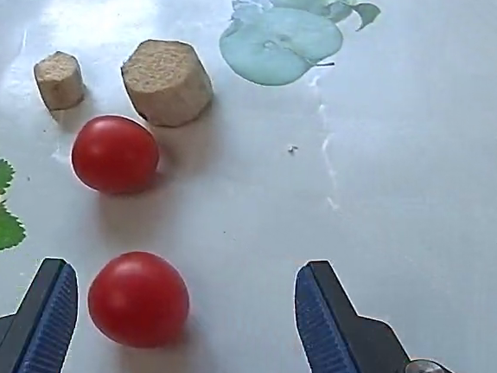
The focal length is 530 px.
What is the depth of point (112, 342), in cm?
17.7
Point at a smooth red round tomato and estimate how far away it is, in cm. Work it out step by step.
Position in the image: (136, 298)
Edges: (91, 283), (187, 315)
Size in pixels = √((187 − 91)² + (315 − 283)²) = 101 px
Physical size ≈ 3.2 cm
Distance from the camera = focal length × physical size / size in pixels = 530 × 3.2 / 101 = 16.8 cm
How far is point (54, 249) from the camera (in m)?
0.21
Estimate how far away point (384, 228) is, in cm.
18.0
